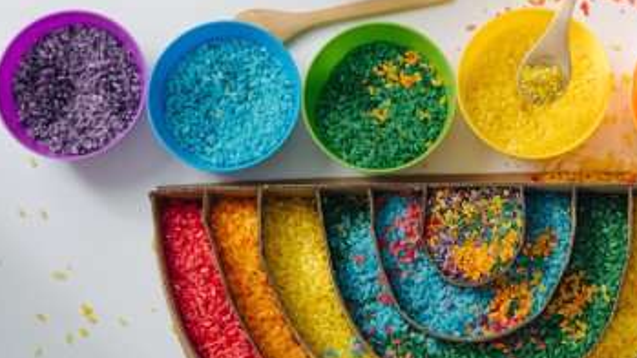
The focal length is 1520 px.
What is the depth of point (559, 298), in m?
0.903
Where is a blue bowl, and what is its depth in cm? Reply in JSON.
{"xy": [185, 50], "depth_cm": 92.4}
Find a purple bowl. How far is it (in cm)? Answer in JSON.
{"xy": [26, 46], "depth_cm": 92.7}
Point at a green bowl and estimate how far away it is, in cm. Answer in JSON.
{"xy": [344, 50], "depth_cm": 93.1}
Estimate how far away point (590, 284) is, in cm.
90.1
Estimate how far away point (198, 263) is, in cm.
91.0
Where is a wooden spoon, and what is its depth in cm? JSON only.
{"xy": [345, 11], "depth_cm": 93.3}
